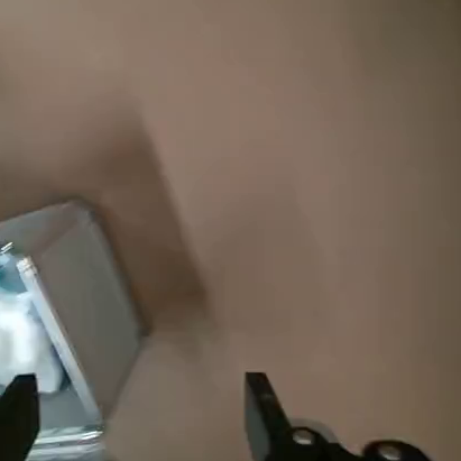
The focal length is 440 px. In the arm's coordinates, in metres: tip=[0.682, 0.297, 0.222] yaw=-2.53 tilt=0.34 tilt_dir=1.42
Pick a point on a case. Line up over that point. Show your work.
Case: at (68, 270)
Spot straight below the gripper: (222, 205)
Offset right in the image ≈ -0.094 m
Offset up in the image ≈ -0.027 m
Image right, in the arm's axes = (cos(yaw), sin(yaw)) = (cos(-2.53), sin(-2.53)) = (-0.819, -0.574)
Image up, in the arm's axes = (-sin(yaw), cos(yaw)) = (0.574, -0.819)
Move = offset right × image right + offset up × image up = -0.094 × (-0.819, -0.574) + (-0.027) × (0.574, -0.819) = (0.061, 0.076) m
Goal = tip + move = (0.682, 0.297) + (0.061, 0.076) = (0.743, 0.373) m
Length of the move = √(0.061² + 0.076²) = 0.097 m
Lined up already (within 0.02 m)? 0.097 ≥ 0.02, so no
